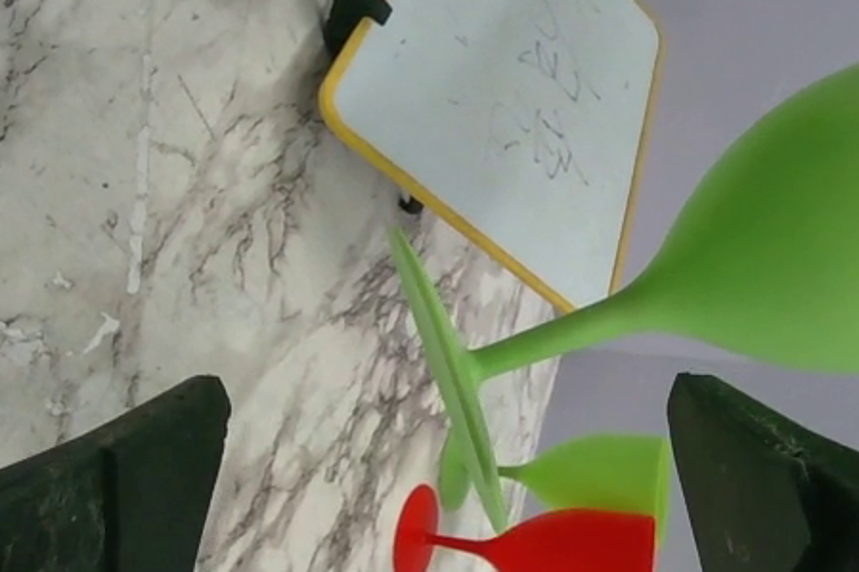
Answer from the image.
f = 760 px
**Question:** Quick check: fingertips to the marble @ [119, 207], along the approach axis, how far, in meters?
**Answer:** 0.120 meters

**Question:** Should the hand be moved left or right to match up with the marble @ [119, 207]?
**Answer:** Left

